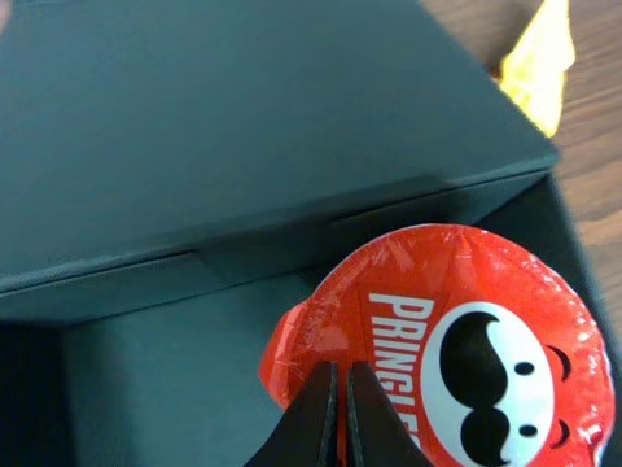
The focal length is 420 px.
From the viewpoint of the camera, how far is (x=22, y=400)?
159mm

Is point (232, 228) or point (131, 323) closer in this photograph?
point (232, 228)

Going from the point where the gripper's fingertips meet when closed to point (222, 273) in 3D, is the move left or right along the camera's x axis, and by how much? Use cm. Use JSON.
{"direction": "left", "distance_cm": 4.0}

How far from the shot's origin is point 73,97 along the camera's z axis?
167mm

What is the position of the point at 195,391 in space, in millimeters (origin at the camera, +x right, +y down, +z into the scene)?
(-50, 68, 186)

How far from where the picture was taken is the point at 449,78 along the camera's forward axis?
6.09 inches

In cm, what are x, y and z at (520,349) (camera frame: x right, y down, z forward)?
(4.8, 2.7, 9.3)

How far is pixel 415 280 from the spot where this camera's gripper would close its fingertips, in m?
0.03

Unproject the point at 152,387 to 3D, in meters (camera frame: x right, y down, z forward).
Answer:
(-0.068, 0.066, 0.186)

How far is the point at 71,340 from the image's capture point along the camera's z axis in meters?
0.19

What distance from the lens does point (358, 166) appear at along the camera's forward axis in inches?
5.19

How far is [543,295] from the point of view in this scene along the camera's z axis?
9.7cm

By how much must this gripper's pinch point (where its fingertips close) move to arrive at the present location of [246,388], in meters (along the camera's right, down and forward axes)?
(-0.034, 0.034, 0.092)

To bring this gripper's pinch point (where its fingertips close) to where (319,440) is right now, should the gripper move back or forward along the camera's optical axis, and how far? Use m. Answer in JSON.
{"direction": "back", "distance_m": 0.034}

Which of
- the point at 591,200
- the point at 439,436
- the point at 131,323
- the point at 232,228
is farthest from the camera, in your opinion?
the point at 591,200

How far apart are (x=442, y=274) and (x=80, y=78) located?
16.2cm

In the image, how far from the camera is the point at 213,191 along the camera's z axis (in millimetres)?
130

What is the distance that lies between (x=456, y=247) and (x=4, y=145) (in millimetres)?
155

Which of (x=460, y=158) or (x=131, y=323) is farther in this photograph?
(x=131, y=323)

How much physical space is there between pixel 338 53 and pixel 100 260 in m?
0.11

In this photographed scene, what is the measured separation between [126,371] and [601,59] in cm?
30.5

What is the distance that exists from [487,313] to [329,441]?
48 millimetres

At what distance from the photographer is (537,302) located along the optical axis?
0.316 ft

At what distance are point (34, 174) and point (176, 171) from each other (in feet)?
0.16

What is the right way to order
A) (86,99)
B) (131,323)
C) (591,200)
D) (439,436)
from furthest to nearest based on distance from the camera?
(591,200), (131,323), (86,99), (439,436)

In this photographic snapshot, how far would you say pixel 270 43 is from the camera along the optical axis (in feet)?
0.58

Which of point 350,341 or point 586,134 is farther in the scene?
point 586,134
